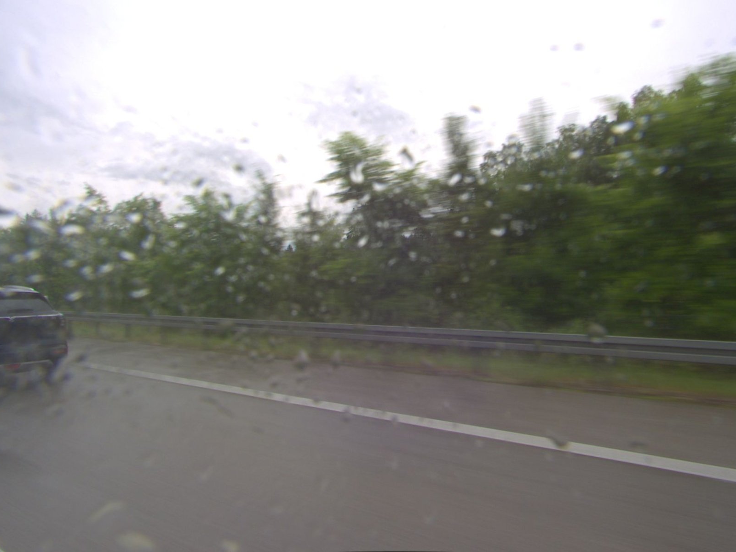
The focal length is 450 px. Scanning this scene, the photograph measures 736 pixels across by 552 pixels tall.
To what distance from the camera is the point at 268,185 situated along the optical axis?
53.8 feet

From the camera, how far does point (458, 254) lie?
36.6 feet

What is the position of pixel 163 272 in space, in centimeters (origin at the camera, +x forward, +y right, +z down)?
(1684, -738, -12)

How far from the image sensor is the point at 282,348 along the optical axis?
11.4m

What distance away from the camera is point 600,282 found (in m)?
9.69

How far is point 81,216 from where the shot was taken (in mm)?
21437

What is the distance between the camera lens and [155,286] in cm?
1762

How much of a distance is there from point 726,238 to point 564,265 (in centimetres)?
338

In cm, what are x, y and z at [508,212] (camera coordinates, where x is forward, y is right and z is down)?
(1048, 331, -144)

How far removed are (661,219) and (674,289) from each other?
1400 millimetres

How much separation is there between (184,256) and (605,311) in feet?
49.3

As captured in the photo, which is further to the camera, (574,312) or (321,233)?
(321,233)

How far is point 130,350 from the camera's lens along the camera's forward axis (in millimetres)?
6832

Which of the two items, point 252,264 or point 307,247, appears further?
point 252,264

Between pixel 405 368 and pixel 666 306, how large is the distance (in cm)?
567

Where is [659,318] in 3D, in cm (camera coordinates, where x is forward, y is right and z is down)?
(914, 613, 85)

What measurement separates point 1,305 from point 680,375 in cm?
1094

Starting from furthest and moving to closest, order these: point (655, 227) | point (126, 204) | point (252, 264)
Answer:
point (126, 204) > point (252, 264) > point (655, 227)

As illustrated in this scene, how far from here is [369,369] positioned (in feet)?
28.9

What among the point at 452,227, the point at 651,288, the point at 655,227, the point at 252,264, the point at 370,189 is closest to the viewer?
the point at 651,288

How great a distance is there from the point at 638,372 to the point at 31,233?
29863 mm

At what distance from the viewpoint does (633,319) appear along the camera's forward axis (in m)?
9.07

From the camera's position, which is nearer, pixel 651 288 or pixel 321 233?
pixel 651 288
